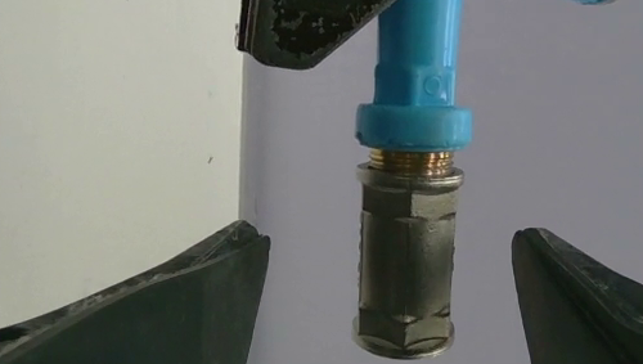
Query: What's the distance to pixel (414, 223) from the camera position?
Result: About 11.7 centimeters.
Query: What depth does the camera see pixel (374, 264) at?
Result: About 12.2 centimeters.
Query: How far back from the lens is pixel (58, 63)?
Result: About 53.0 centimeters.
